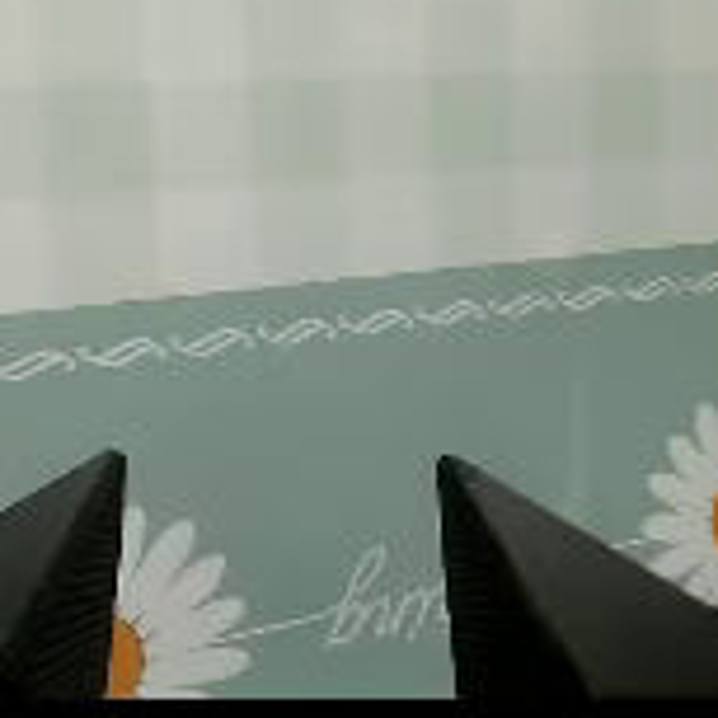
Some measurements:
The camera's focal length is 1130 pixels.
Q1. Need the farther of point [466, 227] and point [35, 232] from the camera.
A1. point [466, 227]

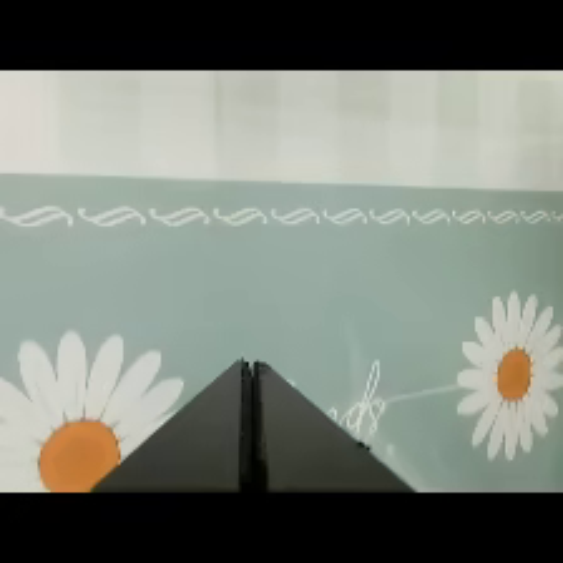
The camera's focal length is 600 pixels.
Q2. Need the farther of point [71, 315] and point [483, 327] from the camera.
A2. point [483, 327]

